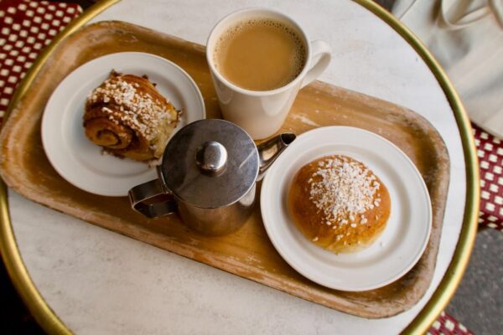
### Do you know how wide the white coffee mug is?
4.6 in.

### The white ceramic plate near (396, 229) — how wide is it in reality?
6.9 in.

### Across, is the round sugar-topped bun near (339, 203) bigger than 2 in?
Yes.

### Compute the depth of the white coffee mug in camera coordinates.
20.9 in.

